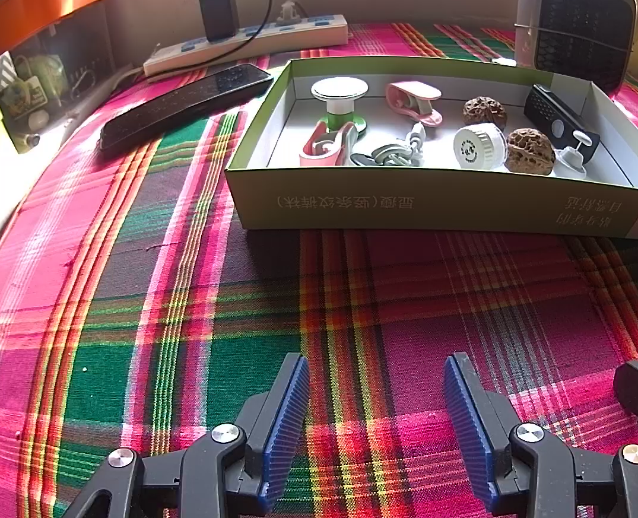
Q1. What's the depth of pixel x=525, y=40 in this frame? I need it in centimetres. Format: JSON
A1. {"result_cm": 24.3}

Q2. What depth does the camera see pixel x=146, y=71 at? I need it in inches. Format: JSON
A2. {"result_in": 14.9}

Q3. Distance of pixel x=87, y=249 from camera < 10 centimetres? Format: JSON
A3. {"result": false}

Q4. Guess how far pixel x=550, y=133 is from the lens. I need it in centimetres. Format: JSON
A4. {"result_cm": 20.3}

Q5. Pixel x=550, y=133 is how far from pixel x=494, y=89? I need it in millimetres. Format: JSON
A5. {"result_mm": 59}

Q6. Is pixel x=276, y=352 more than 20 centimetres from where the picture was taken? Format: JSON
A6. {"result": false}

